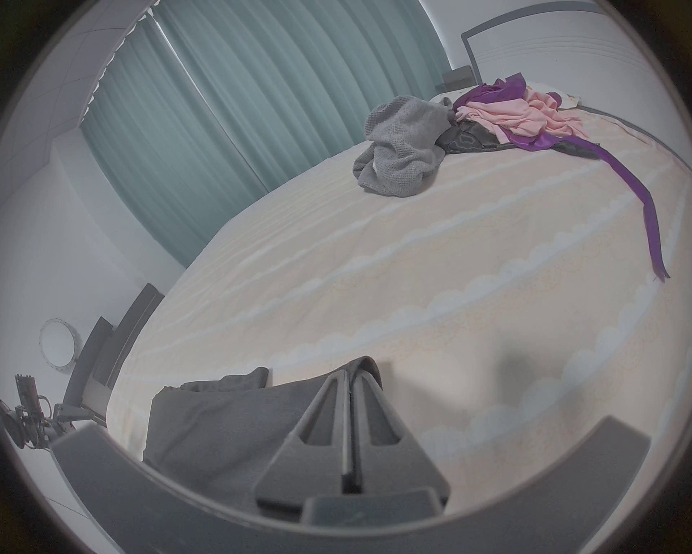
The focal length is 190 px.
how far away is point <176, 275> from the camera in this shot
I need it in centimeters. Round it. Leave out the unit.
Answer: 180
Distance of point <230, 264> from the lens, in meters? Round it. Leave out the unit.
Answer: 0.40
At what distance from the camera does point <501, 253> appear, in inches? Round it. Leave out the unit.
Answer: 5
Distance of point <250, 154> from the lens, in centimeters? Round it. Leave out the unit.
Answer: 119
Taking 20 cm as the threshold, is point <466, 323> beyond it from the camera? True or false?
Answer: false
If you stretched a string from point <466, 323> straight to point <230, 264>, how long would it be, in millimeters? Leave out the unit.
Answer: 460
